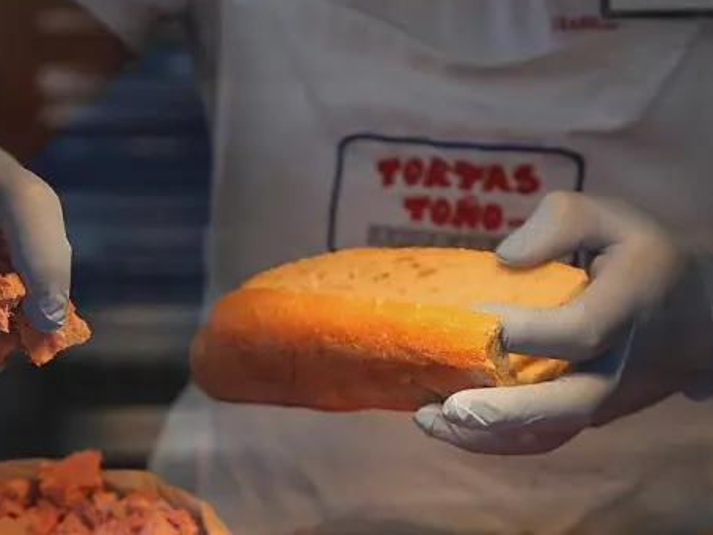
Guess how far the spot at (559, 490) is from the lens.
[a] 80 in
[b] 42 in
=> b
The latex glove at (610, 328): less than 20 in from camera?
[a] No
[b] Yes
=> a
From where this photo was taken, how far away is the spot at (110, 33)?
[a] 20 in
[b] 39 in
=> b
